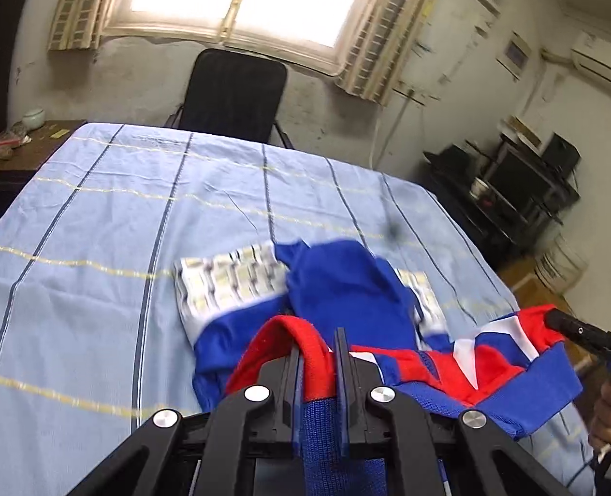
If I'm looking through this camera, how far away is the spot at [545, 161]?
The depth is 1194 millimetres.

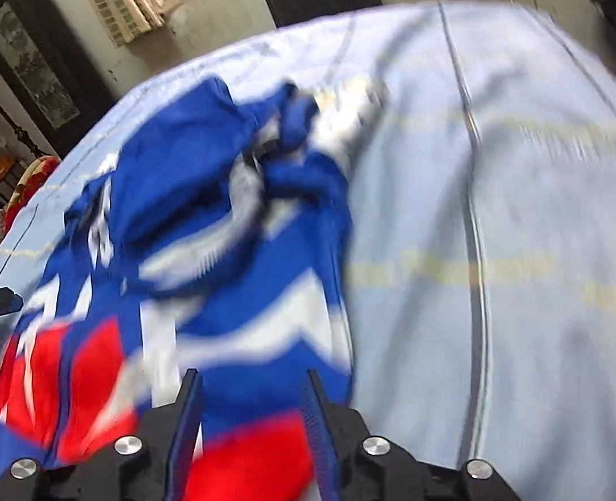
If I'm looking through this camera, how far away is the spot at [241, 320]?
The depth is 199 millimetres.

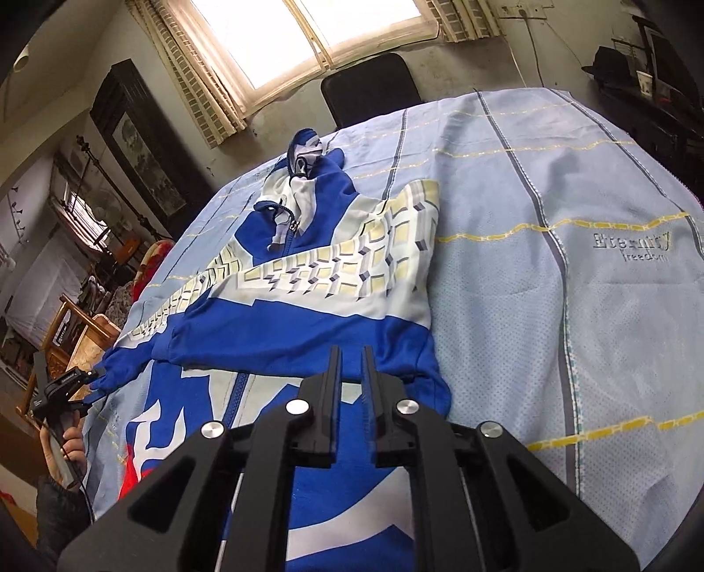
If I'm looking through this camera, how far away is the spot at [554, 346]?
The depth is 119 millimetres.

